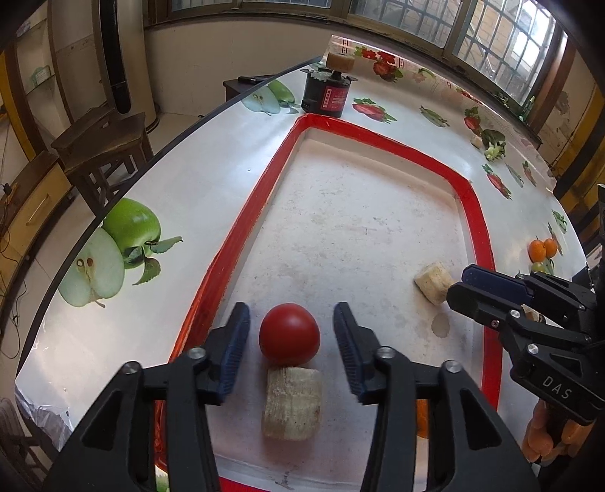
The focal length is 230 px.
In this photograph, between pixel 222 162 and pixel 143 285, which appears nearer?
pixel 143 285

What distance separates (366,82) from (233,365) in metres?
0.563

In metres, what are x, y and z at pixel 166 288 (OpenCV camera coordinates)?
(-0.079, 0.026, 0.133)

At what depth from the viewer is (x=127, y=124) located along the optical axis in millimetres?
723

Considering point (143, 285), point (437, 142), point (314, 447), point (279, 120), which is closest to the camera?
point (314, 447)

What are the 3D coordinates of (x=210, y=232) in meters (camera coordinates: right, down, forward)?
(-0.057, -0.011, 0.159)

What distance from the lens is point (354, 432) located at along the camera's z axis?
102 millimetres

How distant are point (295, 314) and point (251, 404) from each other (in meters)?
0.059

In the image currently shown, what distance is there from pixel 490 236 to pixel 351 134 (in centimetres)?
21.0

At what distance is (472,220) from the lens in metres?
0.190

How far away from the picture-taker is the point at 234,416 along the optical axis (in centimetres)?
10.1

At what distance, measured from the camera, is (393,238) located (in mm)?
178

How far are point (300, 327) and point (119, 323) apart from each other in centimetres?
11.4

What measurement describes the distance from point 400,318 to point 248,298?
0.103 m

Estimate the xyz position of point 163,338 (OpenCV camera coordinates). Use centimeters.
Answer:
(-7.6, 5.4, 11.7)

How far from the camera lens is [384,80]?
1.363ft

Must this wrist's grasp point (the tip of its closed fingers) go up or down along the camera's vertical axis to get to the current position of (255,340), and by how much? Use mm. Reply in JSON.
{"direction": "down", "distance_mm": 18}

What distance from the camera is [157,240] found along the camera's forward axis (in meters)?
0.146

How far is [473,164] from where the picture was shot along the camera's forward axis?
0.979ft

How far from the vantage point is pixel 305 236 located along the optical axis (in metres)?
0.167

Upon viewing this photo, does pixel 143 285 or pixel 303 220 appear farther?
pixel 303 220

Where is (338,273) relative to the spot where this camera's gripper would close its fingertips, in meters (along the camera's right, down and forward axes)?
(0.033, -0.017, 0.025)

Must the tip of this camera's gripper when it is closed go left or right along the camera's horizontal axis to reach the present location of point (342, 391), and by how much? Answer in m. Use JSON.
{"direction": "right", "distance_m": 0.031}

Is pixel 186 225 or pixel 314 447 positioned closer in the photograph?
pixel 314 447

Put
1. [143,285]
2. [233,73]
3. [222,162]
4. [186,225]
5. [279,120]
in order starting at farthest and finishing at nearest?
[233,73] > [279,120] > [222,162] > [186,225] > [143,285]

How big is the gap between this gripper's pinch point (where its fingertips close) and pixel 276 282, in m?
0.023

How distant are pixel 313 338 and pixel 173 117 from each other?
209.1cm
